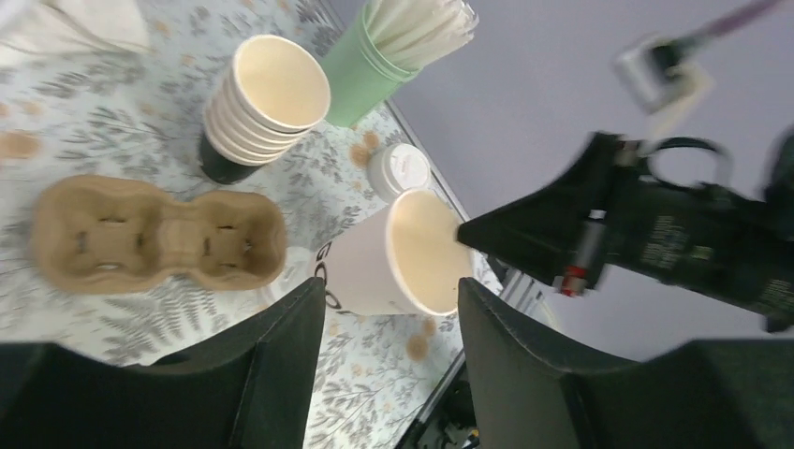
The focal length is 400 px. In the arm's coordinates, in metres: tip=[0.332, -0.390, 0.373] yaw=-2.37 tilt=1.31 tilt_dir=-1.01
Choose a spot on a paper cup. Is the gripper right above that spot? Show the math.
Paper cup: pixel (279, 84)
Going straight down, the gripper lands at: (182, 343)
Error right in the image ≈ 0.010 m
Error up in the image ≈ 0.225 m
Image right, in the arm's axes = (cos(yaw), sin(yaw)) = (cos(-2.37), sin(-2.37)) = (-0.717, -0.697)
Image up, in the arm's axes = (-sin(yaw), cos(yaw)) = (0.697, -0.717)
Move = error right · image right + error up · image up = 0.010 · (-0.717, -0.697) + 0.225 · (0.697, -0.717) = (0.150, -0.168) m
Goal = tip + move = (0.332, -0.390) + (0.150, -0.168) = (0.482, -0.558) m
Distance to move = √(0.150² + (-0.168)²) = 0.225 m
Lined up (within 0.02 m)? 0.225 ≥ 0.02, so no
